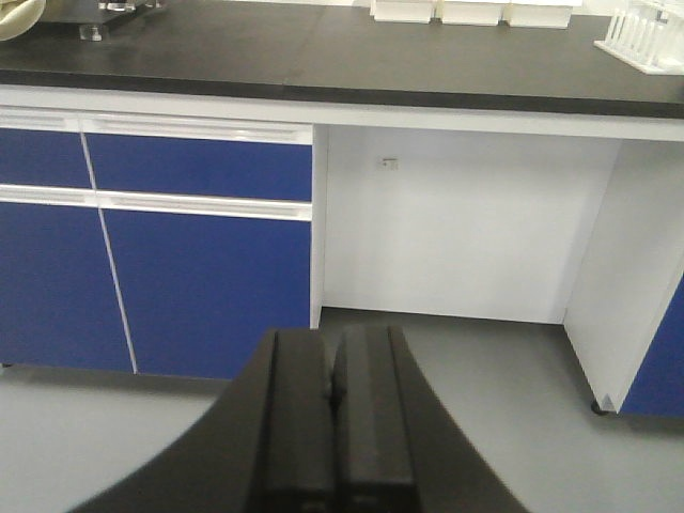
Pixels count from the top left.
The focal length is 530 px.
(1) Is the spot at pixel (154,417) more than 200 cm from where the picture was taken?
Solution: no
